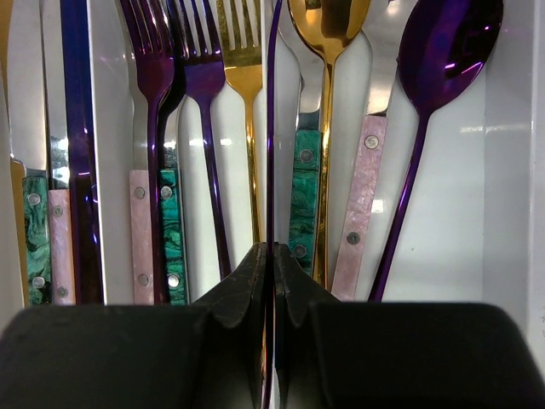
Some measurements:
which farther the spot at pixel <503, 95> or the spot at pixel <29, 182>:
spot at pixel <29, 182>
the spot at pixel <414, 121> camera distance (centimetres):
15.9
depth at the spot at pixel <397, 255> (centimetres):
16.5
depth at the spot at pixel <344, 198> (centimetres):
16.6
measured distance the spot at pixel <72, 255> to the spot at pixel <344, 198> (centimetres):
15.1
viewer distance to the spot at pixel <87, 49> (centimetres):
17.6
